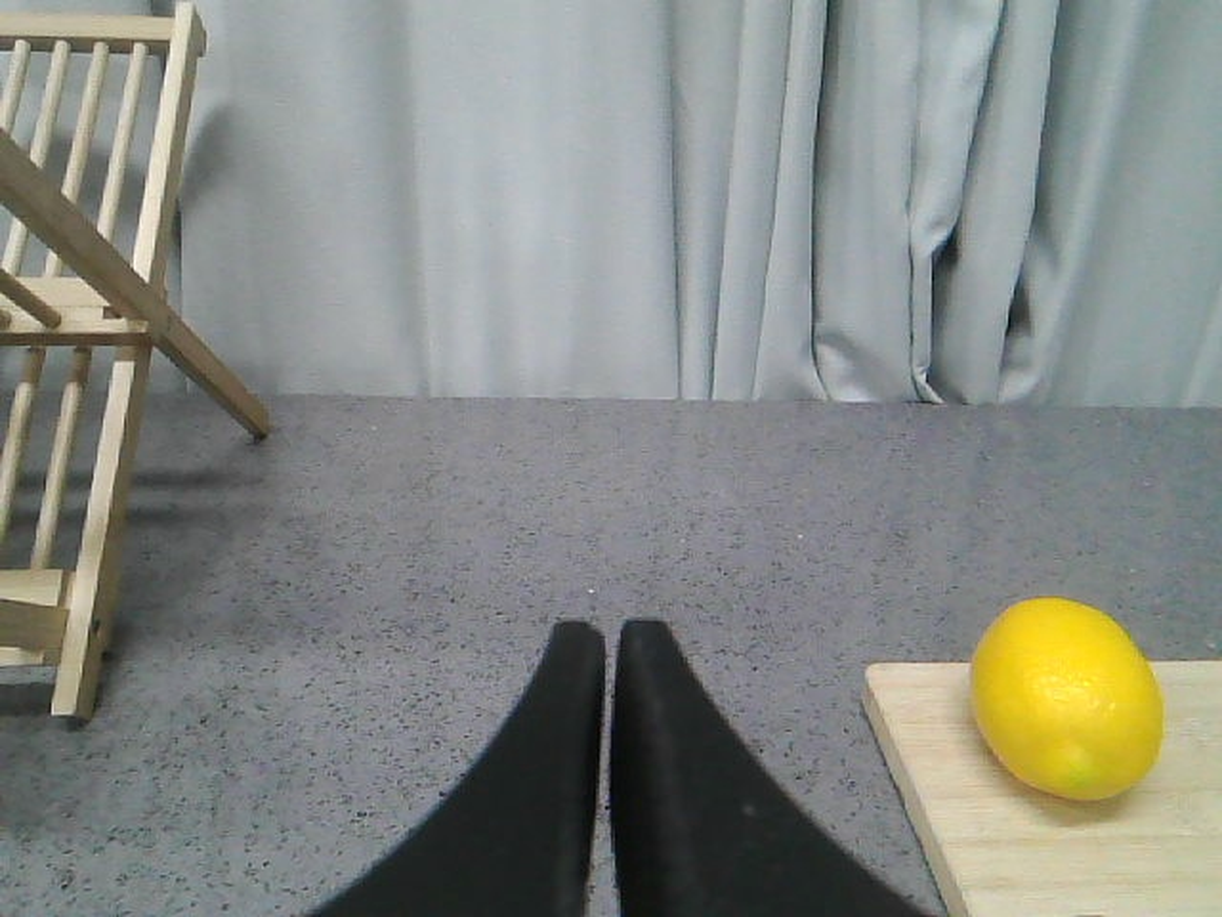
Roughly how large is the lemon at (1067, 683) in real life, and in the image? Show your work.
True size ≈ 7.5 cm
Endpoints: (1067, 598), (1067, 799)
Apparent size = 799 - 598 = 201 px
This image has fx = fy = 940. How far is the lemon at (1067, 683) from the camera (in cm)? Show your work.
Depth = focal length · true size / apparent size = 940 · 7.5 / 201 = 35.1 cm
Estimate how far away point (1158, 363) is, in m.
0.759
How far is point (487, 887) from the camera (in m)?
0.063
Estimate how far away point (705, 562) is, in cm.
53.5
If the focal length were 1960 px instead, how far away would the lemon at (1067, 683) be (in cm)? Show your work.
Depth = focal length · true size / apparent size = 1960 · 7.5 / 201 = 73.1 cm
